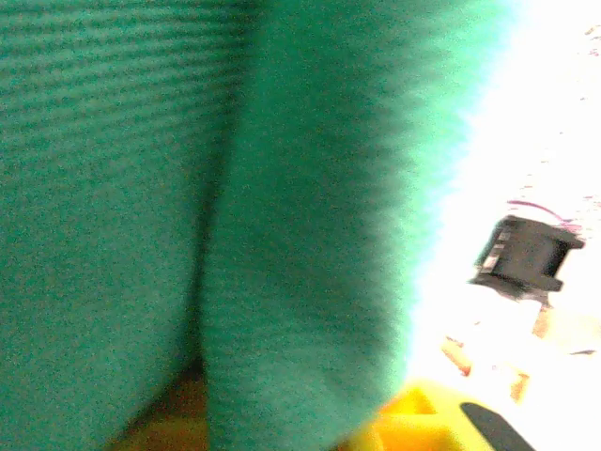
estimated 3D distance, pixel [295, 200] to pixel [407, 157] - 1.6 cm
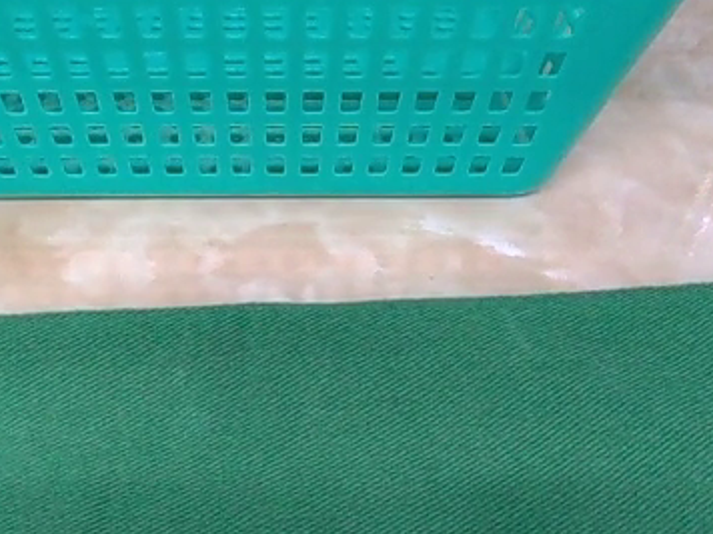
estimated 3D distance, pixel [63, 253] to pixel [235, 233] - 5.5 cm
